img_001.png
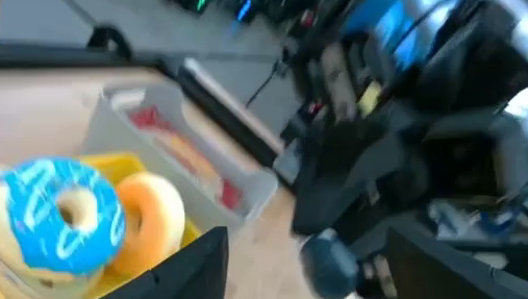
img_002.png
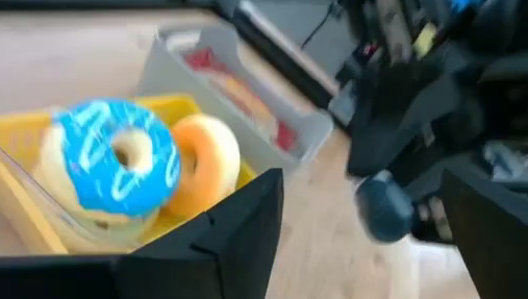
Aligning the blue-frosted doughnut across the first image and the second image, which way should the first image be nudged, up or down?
up

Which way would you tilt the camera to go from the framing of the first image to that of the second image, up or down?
down

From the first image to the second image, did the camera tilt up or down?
down

